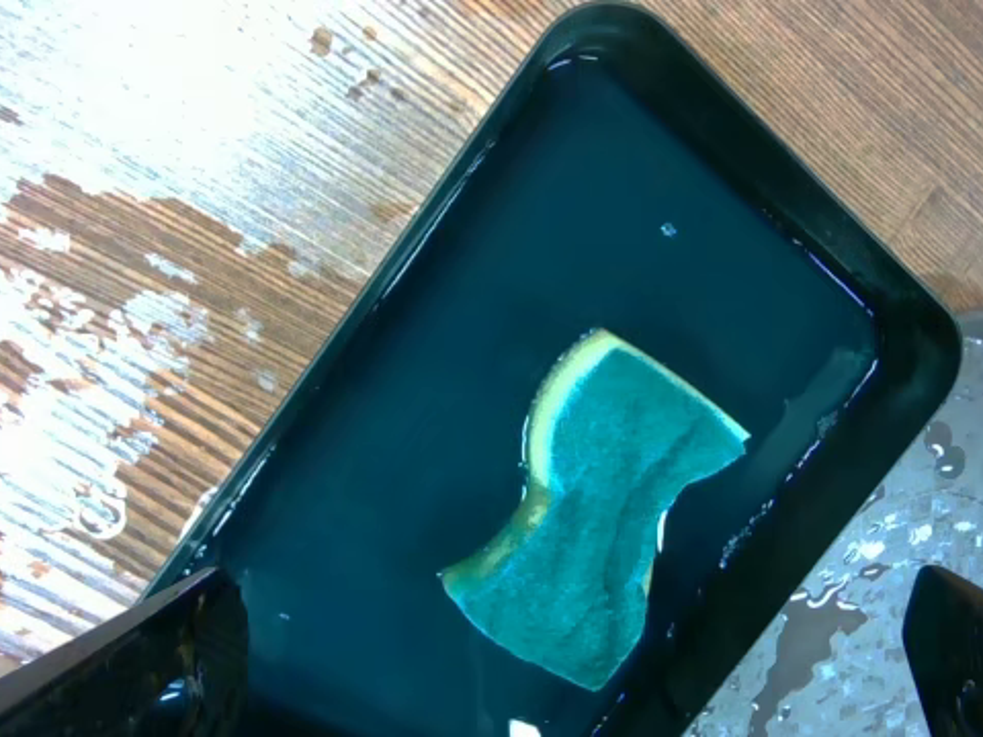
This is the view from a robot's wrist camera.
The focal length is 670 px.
| the green sponge seen at [627, 437] horizontal side vs hand | Right |
| the green sponge seen at [627, 437] distance along gripper axis | 5 in |
